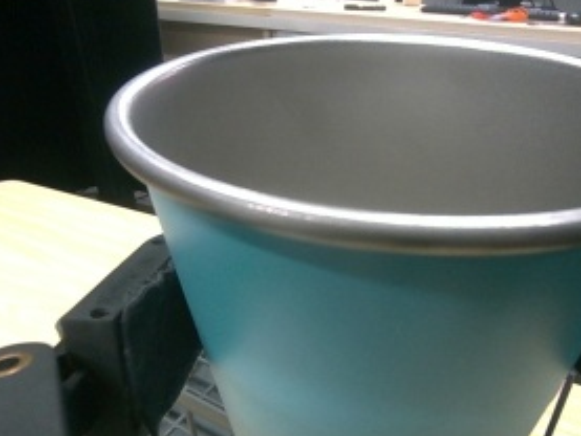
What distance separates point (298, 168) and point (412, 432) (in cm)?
6.9

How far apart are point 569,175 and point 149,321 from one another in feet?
0.263

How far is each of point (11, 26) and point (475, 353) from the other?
1.508m

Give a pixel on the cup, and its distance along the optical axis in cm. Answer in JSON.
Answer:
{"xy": [405, 315], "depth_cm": 4.6}

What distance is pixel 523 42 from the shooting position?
3.966ft

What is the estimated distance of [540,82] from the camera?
86mm

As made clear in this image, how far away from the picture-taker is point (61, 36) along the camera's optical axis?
1332mm

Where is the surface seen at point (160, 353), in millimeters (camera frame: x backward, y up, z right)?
(-77, -22, -21)

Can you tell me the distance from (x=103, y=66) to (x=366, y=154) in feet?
4.717

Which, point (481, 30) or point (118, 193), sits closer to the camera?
point (481, 30)

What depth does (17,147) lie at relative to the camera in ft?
4.502

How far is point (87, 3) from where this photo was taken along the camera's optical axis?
1.284 metres

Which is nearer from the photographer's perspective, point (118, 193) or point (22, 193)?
point (22, 193)

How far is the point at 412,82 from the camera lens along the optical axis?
0.345ft

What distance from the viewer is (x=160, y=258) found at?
3.26 inches

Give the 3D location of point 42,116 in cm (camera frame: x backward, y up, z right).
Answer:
(-140.2, 29.7, -71.6)

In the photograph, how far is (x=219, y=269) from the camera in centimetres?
5.4

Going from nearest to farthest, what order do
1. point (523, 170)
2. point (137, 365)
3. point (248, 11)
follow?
point (137, 365)
point (523, 170)
point (248, 11)
